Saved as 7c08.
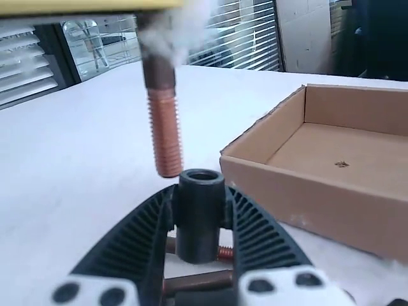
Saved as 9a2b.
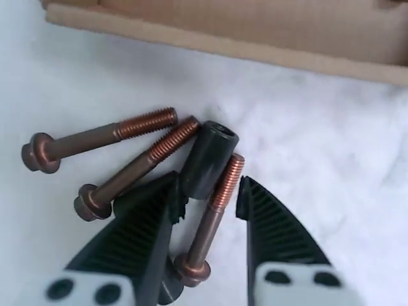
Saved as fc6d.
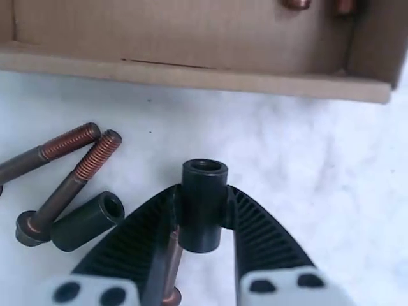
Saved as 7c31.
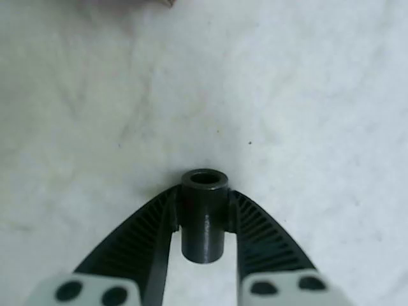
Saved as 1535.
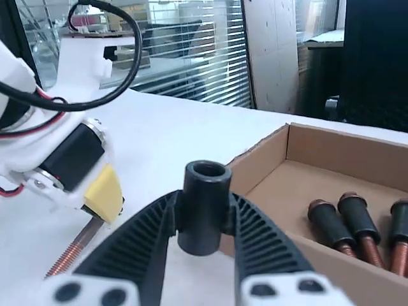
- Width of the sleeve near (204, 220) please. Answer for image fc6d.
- 0.7in
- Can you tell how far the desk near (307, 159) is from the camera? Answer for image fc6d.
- 5.4in
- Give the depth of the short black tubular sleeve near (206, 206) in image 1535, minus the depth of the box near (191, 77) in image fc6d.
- 0.9in
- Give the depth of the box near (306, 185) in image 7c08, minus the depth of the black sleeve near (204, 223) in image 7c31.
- 2.3in
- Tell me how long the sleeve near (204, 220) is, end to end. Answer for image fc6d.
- 1.6in
